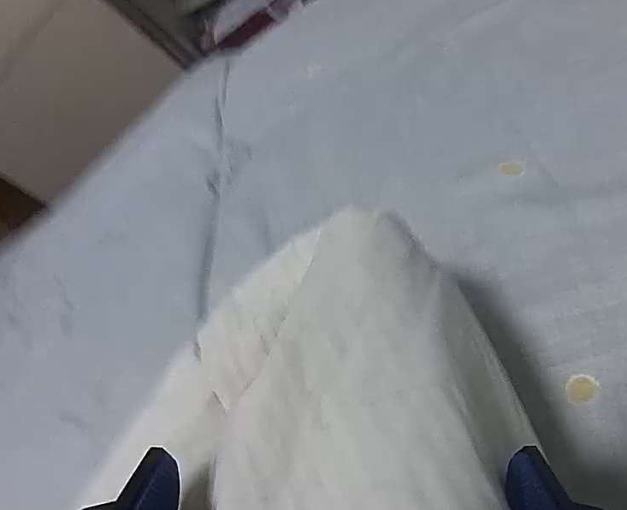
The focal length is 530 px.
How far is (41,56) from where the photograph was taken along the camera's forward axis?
1.13 m

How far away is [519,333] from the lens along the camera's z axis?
0.664 feet

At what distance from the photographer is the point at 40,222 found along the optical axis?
78.3 cm

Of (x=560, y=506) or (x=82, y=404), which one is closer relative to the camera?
(x=560, y=506)

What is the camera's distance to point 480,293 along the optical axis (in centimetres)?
22.4

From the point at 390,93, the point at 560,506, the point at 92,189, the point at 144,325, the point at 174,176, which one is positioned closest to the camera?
the point at 560,506

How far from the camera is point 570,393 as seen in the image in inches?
6.97

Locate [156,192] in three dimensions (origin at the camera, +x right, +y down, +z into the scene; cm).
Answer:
(-15.6, -6.5, 50.9)

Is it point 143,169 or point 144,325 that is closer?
point 144,325

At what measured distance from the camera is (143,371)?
0.38 meters

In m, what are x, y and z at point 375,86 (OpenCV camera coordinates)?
(0.040, -0.116, 0.346)

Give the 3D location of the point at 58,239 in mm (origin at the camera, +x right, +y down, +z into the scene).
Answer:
(-355, -31, 672)

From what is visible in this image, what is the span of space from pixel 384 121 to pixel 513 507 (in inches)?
10.53

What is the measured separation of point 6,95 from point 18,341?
3.044 ft

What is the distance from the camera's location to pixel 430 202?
0.875 ft

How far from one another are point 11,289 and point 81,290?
31.6cm

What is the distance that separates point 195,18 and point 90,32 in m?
0.33

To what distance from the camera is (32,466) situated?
0.45m

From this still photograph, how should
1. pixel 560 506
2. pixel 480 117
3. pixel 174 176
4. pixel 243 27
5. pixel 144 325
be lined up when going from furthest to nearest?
pixel 243 27
pixel 174 176
pixel 144 325
pixel 480 117
pixel 560 506

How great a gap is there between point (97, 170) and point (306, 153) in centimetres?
44.5

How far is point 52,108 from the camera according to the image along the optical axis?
1259 mm

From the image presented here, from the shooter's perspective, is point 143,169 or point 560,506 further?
point 143,169

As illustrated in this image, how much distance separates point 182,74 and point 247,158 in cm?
90.3
